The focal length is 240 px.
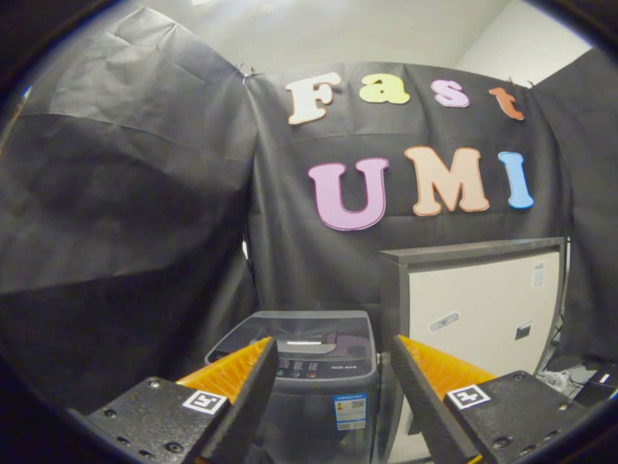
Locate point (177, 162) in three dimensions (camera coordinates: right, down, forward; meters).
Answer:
(-0.235, -0.140, 0.365)

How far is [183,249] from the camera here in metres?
0.372

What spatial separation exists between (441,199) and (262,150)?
14.07 inches

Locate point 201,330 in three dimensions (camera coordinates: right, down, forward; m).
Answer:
(-0.199, 0.196, 0.370)

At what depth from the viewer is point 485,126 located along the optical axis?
353 mm

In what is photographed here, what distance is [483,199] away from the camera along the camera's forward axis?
1.169 ft

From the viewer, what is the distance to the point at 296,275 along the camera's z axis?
0.427m

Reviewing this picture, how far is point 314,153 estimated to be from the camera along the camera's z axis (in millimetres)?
436

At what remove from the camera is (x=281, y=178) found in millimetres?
447

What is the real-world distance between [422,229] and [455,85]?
0.402 meters

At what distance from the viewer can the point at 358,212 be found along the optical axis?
416 millimetres

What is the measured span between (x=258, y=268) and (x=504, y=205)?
492mm

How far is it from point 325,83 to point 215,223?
0.399 metres

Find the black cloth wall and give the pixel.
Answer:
(118,211)

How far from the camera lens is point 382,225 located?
0.407m
